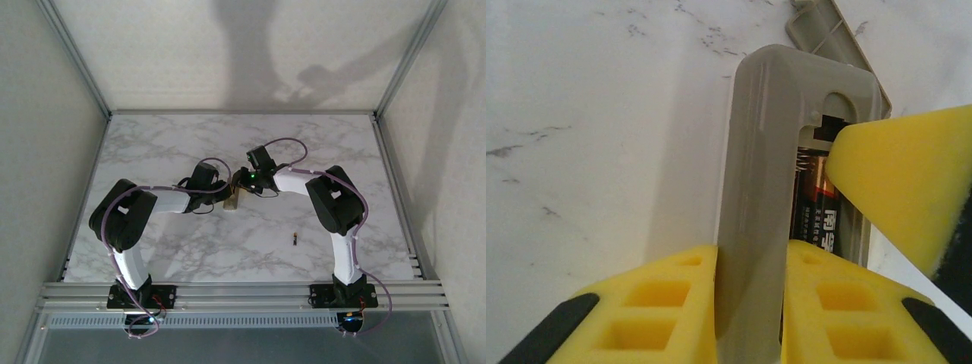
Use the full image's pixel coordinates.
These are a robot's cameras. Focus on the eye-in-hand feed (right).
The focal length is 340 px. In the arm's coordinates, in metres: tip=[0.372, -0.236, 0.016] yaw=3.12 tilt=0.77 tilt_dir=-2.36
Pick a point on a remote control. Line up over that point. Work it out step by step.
Remote control: at (756, 191)
Where the gripper would land: (750, 260)
Offset right in the picture ≈ -0.005 m
Offset up in the picture ≈ 0.021 m
Picture right, in the arm's axes = (cos(yaw), sin(yaw)) = (cos(3.12), sin(3.12)) = (-1.000, 0.022)
Picture up, in the arm's axes = (-sin(yaw), cos(yaw)) = (-0.022, -1.000)
Move = offset right × picture right + offset up × picture up = -0.005 × (-1.000, 0.022) + 0.021 × (-0.022, -1.000) = (0.005, -0.021) m
Target = tip + move = (0.372, -0.236) + (0.005, -0.021) = (0.377, -0.257) m
Length of the move = √(0.005² + (-0.021)²) = 0.022 m
Lined up to begin with (within 0.02 m)? 0.022 ≥ 0.02, so no
